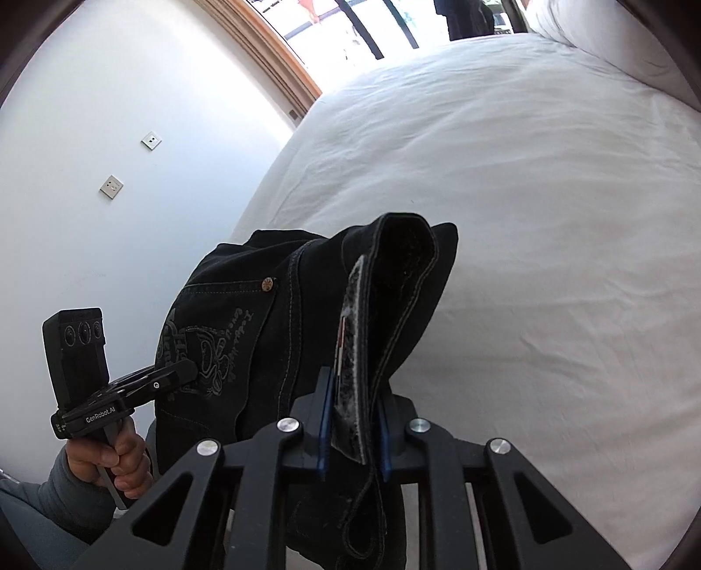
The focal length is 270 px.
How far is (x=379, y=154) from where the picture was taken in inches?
14.85

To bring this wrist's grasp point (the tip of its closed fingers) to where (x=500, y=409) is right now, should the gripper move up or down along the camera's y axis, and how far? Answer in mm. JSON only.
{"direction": "down", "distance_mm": 35}

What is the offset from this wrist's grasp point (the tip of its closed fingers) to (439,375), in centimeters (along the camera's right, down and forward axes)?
(6.5, 1.6, 6.2)

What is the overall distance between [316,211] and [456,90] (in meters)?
0.405

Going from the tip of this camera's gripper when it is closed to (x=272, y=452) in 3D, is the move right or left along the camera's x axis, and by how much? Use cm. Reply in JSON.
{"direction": "left", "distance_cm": 2.4}

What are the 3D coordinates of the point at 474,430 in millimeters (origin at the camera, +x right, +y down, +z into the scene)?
(85, 87, 159)

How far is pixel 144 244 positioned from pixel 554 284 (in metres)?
1.299

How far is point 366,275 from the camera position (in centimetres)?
10.6

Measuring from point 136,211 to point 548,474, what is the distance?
1389mm

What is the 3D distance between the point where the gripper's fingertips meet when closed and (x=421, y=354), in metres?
0.094

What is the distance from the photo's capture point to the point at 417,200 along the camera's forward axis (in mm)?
288

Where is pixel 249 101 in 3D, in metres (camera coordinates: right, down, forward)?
(-0.725, -1.457, 1.408)

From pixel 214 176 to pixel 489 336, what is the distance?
152.1cm

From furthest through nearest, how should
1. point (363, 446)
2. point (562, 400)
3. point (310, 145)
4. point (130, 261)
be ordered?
point (130, 261) > point (310, 145) > point (562, 400) > point (363, 446)

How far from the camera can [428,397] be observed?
0.187 m

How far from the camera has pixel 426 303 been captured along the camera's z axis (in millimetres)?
116

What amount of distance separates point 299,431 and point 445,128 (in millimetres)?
437

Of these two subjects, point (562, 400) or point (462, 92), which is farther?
point (462, 92)

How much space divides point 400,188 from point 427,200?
48mm

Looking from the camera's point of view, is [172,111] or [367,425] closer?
[367,425]

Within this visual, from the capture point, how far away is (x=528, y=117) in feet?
0.866

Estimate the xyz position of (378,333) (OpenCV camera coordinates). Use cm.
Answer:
(1.1, 1.2, 11.4)

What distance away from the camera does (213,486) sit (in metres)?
0.055

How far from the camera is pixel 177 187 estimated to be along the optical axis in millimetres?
1014

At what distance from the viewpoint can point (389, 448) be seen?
76mm

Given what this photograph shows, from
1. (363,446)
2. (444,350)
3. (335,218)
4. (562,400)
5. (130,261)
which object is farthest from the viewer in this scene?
(130,261)

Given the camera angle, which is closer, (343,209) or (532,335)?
(532,335)
